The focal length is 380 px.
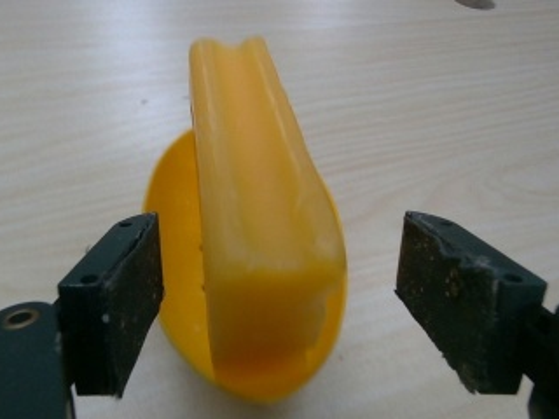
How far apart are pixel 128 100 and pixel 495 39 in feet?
1.203

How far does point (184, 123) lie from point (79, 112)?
0.236ft

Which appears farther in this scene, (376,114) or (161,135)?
(376,114)

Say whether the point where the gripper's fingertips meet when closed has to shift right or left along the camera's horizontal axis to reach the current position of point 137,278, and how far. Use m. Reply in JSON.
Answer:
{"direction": "left", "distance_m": 0.031}

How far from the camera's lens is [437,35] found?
15.39 inches

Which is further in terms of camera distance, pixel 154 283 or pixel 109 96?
pixel 109 96

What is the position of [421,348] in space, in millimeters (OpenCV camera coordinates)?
(66, 65, 182)

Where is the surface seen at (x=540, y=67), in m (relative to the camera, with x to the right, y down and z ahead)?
(0.244, -0.134, 0.374)

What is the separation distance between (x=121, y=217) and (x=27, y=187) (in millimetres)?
59

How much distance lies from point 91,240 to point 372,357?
15.0 cm

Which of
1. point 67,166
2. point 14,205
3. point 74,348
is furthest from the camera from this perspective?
point 67,166

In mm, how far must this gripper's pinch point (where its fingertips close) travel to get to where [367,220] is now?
121

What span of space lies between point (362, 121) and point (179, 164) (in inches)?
6.59

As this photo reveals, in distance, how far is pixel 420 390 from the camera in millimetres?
169

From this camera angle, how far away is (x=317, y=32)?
0.364m

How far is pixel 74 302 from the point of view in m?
0.064

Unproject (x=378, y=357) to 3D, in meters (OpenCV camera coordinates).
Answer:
(0.044, 0.067, 0.175)

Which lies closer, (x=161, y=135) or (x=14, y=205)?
(x=14, y=205)

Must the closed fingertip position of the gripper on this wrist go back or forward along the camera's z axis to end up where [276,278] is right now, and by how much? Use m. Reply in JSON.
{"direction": "back", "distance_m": 0.028}

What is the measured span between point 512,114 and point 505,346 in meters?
0.300

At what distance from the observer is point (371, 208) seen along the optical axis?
0.756ft

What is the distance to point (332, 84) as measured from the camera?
310mm

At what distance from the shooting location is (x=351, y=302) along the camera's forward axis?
190 mm

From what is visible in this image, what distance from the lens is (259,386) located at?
4.47 inches

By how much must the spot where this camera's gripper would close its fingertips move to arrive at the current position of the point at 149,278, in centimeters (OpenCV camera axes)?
(-3.2, 0.9, -2.5)

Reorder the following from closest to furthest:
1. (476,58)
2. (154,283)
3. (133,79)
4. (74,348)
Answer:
1. (74,348)
2. (154,283)
3. (133,79)
4. (476,58)

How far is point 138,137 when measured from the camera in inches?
9.52
